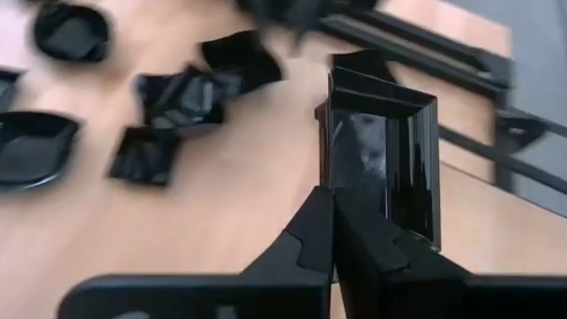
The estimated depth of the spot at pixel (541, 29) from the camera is 2.065 m.
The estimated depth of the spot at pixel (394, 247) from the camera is 0.067 m.
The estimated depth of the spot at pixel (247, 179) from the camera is 0.383 m.
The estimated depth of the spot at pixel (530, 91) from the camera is 1.784 m.
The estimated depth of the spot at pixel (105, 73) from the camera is 0.409 m.
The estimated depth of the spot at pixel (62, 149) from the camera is 0.346 m.
